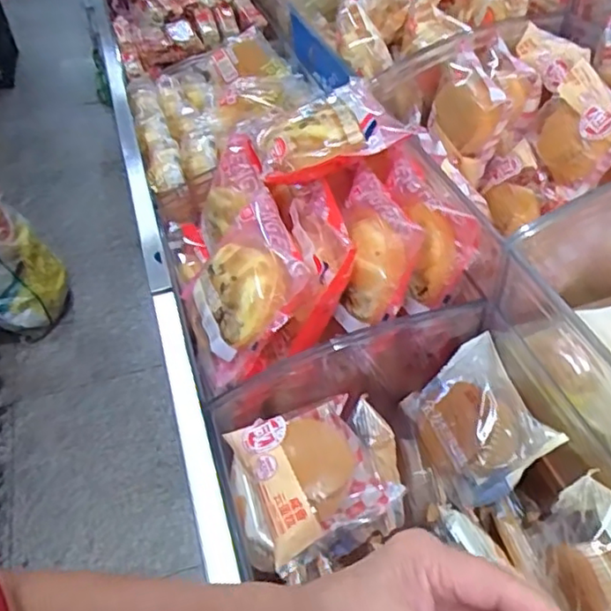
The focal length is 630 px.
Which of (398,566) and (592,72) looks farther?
(592,72)

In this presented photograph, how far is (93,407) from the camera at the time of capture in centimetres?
164.5

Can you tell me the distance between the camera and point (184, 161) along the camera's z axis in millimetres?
733

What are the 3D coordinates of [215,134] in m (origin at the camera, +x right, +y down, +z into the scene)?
(-0.107, -0.204, 0.756)

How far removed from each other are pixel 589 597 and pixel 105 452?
1.359 metres

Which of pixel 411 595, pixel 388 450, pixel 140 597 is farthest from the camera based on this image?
pixel 388 450

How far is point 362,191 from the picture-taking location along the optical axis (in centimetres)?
55.6

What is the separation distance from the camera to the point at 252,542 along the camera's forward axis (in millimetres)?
466

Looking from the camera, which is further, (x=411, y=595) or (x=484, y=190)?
(x=484, y=190)

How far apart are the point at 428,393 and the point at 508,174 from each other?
256mm

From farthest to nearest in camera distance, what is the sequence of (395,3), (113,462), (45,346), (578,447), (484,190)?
(45,346)
(113,462)
(395,3)
(484,190)
(578,447)

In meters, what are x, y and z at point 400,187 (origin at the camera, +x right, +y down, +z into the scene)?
(0.085, -0.106, 0.566)

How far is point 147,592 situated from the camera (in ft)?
1.131

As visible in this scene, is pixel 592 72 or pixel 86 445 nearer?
pixel 592 72

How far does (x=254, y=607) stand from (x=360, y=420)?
0.236 m

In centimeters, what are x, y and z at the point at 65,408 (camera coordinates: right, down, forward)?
(-62.4, 26.9, 164.7)

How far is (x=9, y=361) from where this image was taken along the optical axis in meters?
1.793

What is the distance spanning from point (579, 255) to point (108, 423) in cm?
132.9

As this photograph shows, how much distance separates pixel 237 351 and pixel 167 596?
0.217 m

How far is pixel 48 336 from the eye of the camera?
183.4 centimetres

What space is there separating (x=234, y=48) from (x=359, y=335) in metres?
0.503

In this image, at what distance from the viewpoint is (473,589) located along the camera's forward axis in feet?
0.901

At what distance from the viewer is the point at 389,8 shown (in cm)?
80.0
